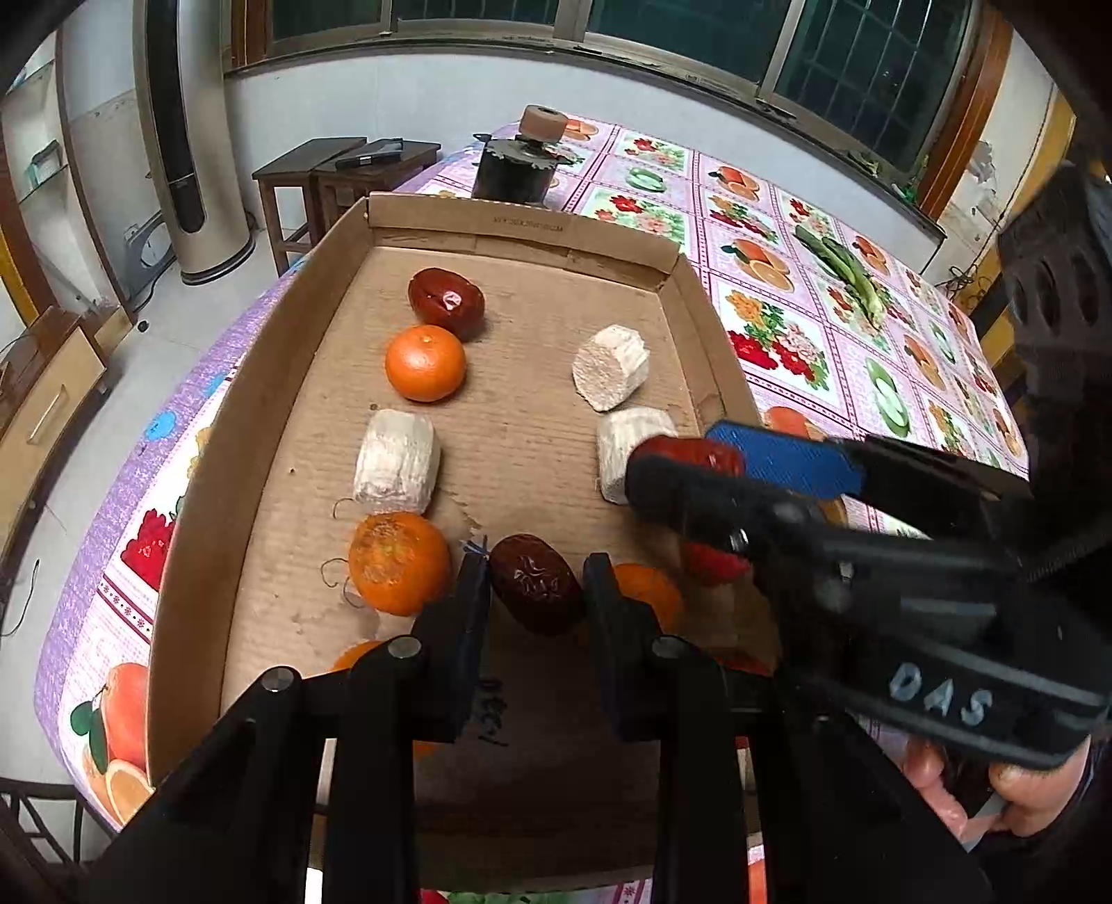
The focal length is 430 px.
In a coordinate system for this image where y increases upward, would the black jar at <518, 171> get a higher y value than the scuffed tangerine at <398, 564>?
=> Yes
With image rows numbered from the top starting at zero, is the row number of the black jar at <518, 171> smaller than that of the scuffed tangerine at <398, 564>?
=> Yes
